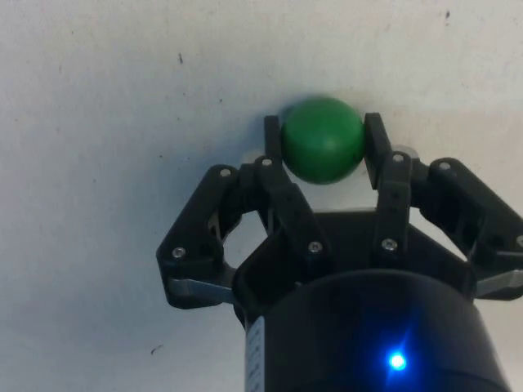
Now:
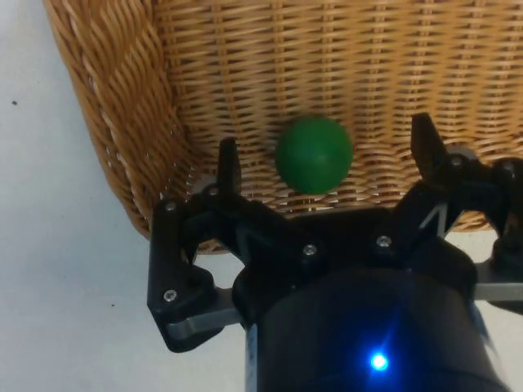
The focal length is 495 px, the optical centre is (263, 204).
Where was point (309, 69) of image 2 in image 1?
out of view
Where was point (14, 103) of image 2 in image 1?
out of view
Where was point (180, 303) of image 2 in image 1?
moved
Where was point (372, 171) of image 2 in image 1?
out of view
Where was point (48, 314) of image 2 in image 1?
out of view
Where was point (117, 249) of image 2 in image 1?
out of view
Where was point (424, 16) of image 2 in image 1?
out of view
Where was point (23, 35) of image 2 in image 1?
out of view
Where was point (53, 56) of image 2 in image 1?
out of view
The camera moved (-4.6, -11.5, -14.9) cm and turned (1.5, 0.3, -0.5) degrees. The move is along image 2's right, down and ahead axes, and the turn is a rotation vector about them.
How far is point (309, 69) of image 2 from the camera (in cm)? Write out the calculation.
Match in image 1: out of view, so can't triangulate
Estimated depth ≈ 27.7 cm
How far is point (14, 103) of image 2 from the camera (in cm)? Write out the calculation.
Match in image 1: out of view, so can't triangulate
Estimated depth ≈ 29.4 cm
